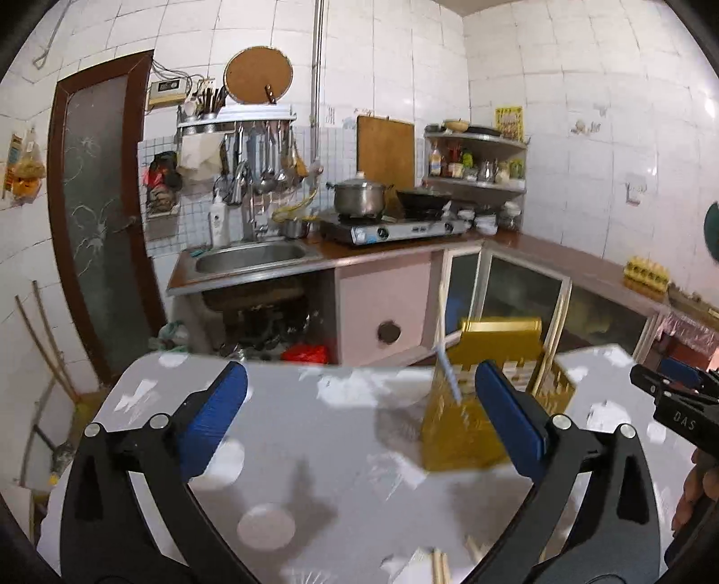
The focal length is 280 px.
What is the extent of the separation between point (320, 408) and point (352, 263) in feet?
2.450

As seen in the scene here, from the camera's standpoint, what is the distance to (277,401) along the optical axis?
0.370 meters

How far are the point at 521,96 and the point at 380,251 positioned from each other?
1681 mm

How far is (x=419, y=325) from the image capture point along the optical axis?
1.504 meters

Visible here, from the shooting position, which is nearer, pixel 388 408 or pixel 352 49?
pixel 388 408

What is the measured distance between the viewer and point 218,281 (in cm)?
81.8

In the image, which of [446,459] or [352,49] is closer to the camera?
[446,459]

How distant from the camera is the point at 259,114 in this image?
111.5 centimetres

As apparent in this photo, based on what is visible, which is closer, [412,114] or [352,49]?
[352,49]

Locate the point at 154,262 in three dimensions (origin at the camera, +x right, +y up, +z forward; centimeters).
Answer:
(-105.8, 12.4, 115.0)

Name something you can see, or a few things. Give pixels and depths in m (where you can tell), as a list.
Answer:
- yellow utensil holder [464, 431]: 0.234 m
- light blue spoon [450, 373]: 0.257 m
- pot [360, 198]: 1.211 m
- sink [251, 260]
- grey patterned table [314, 449]: 0.298 m

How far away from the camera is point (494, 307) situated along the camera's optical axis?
151.7 cm

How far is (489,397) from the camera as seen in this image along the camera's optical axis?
3.59 inches

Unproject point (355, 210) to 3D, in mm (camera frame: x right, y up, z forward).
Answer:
(-19, 342, 1234)

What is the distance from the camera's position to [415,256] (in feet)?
4.259

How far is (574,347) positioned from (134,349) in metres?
2.426

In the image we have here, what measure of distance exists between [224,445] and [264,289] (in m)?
0.775

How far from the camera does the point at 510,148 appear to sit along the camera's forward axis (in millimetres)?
1589
